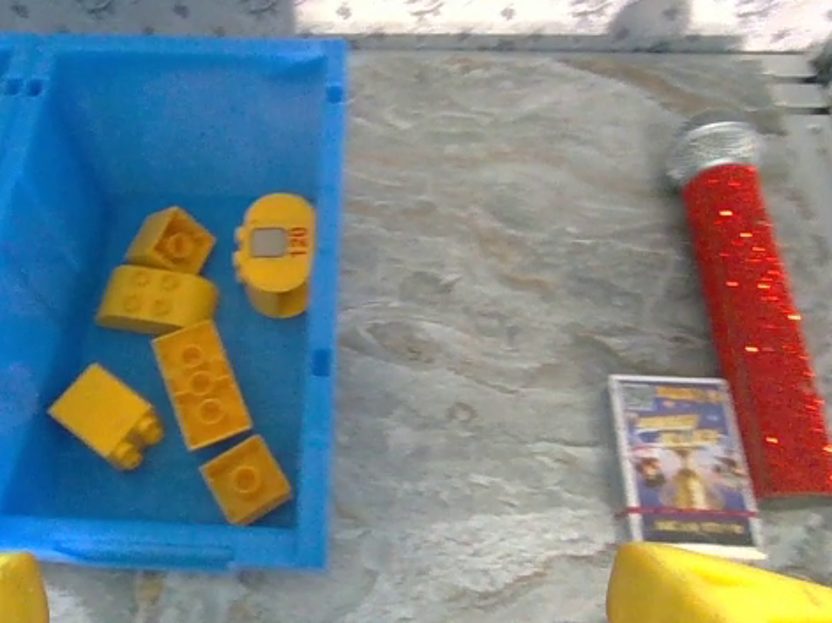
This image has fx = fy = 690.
If I put my fingers on the right side of the red glitter tube at pixel (753, 313), from the camera's view, are they between the red glitter tube at pixel (753, 313) and the yellow legos at pixel (184, 366)? no
In image pixels, stepping by dx = x of the small card pack at pixel (682, 463) minus x of the yellow legos at pixel (184, 366) moves you which way, right or left? right
Relative to the small card pack at pixel (682, 463), is steering to the right a move toward or away from it? toward
If the photo were flipped upside down, which of the small card pack at pixel (682, 463) or the red glitter tube at pixel (753, 313) would end up nearer the bottom edge? the red glitter tube
